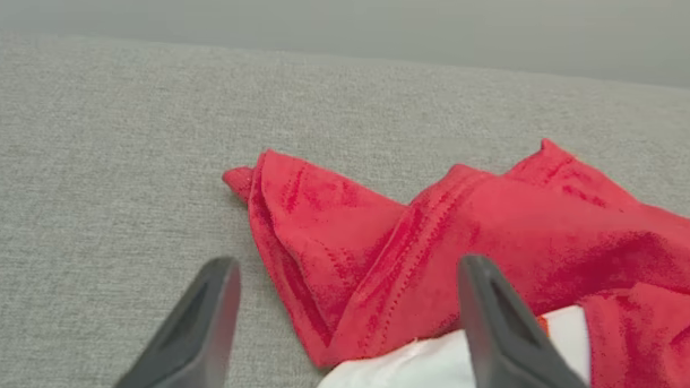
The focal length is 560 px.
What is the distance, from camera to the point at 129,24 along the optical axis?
615 millimetres

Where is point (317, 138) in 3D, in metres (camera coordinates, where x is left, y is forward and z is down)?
(0.015, 0.287, -0.028)

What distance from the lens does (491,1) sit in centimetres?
58.9

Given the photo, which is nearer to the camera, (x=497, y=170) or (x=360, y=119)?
(x=497, y=170)

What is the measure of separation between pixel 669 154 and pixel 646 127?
34mm

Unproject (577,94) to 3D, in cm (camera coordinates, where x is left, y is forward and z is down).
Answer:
(-15.5, 37.9, -6.6)

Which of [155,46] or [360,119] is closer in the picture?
[360,119]

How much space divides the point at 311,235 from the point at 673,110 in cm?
30.1

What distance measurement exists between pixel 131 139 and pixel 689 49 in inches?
23.76

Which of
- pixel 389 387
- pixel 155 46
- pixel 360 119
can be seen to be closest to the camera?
pixel 389 387

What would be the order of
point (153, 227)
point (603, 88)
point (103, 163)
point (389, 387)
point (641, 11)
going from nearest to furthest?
point (389, 387)
point (153, 227)
point (103, 163)
point (603, 88)
point (641, 11)

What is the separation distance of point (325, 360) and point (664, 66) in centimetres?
60.4

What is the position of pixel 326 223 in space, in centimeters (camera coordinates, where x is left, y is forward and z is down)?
(0.8, 21.4, 1.2)

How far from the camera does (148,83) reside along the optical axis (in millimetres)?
319

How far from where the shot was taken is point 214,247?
0.717ft

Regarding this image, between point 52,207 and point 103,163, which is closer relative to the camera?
point 52,207

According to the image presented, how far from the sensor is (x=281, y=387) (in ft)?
0.575

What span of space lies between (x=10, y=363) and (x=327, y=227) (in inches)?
4.63

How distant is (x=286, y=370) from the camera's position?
0.180m

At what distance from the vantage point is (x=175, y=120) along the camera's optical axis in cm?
28.8

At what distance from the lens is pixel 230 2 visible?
1.961 feet

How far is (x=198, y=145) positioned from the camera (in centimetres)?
27.1

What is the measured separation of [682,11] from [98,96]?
578 mm
